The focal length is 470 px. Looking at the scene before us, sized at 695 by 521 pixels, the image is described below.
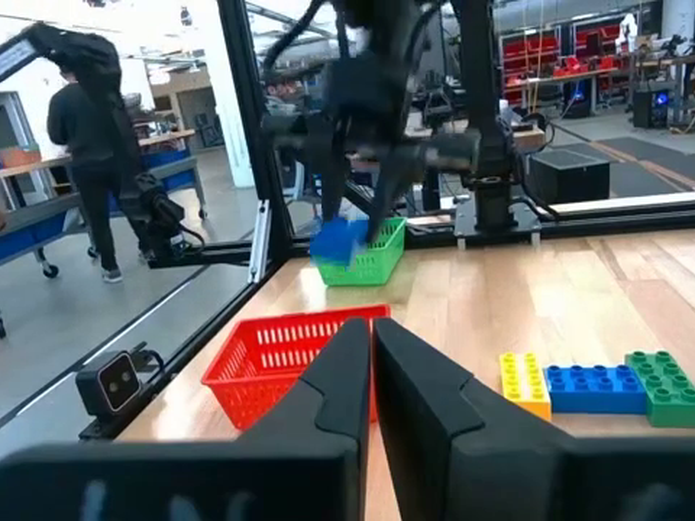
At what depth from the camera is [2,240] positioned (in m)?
3.055

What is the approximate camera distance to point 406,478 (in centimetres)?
7.8

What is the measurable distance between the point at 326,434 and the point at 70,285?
428.2cm

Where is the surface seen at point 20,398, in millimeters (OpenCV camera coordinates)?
(-1564, 664, 2174)

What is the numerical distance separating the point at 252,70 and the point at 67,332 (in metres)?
2.743

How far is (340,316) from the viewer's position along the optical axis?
452mm

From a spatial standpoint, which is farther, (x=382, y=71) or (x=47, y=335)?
(x=47, y=335)

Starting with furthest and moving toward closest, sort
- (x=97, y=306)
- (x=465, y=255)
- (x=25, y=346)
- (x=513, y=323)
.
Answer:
(x=97, y=306) > (x=25, y=346) > (x=465, y=255) > (x=513, y=323)

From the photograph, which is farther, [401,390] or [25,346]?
[25,346]

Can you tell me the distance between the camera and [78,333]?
9.155 ft

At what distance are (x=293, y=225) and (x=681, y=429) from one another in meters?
0.690

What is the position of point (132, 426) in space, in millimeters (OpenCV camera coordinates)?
(-200, 154, 426)

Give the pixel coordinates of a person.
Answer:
(87,146)

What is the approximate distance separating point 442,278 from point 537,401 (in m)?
0.308

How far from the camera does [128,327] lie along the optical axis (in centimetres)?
261.5

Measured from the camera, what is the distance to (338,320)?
452 mm

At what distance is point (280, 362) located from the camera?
46.2 centimetres

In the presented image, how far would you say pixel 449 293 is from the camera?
0.590m
